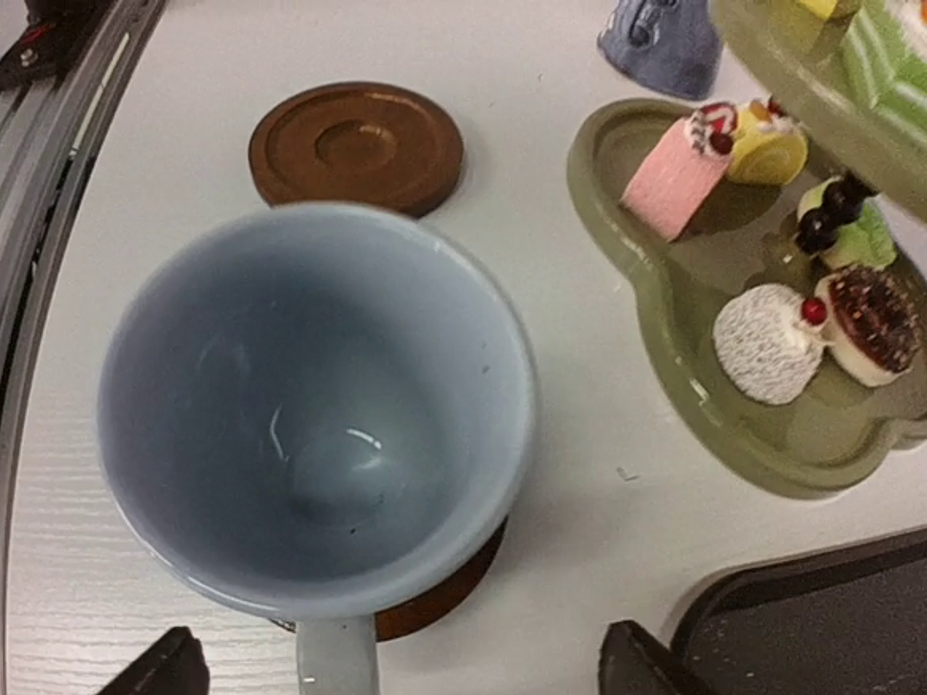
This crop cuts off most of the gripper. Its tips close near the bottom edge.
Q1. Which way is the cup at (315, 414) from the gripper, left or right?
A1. left

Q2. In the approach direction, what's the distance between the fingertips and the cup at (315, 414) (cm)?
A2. 7.3

